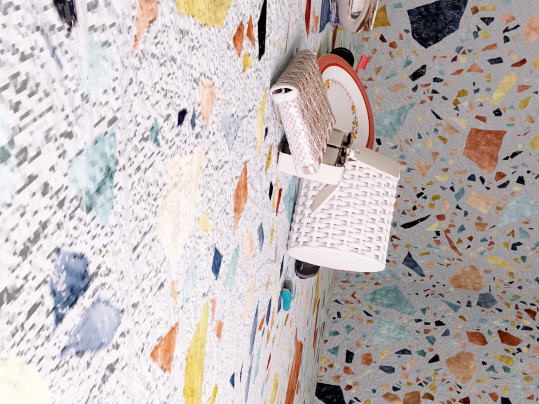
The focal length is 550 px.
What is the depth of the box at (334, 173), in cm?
84.0
